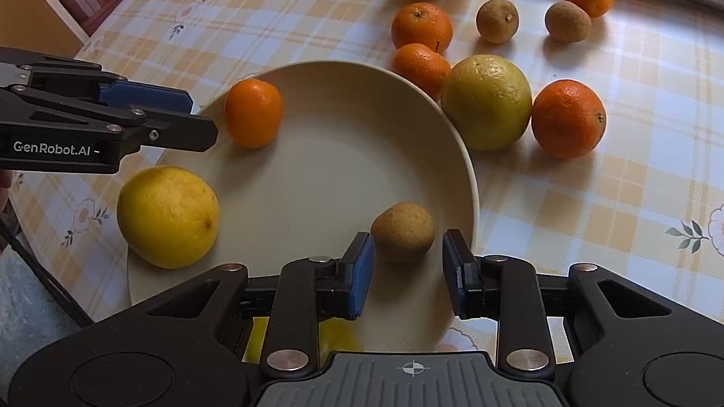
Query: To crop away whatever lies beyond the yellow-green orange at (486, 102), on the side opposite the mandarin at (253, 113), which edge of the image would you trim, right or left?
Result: right
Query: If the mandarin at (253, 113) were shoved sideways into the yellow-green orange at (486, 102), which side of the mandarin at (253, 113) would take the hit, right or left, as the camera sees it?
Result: right
